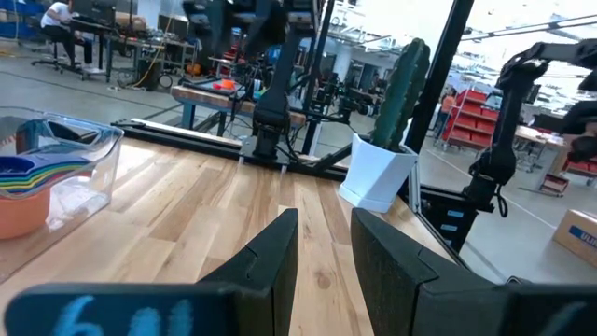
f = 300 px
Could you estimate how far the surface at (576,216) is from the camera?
344 cm.
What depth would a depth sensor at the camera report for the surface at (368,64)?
443 cm.
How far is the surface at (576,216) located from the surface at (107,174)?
462 cm.
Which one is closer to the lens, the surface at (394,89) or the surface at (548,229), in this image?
The surface at (394,89).
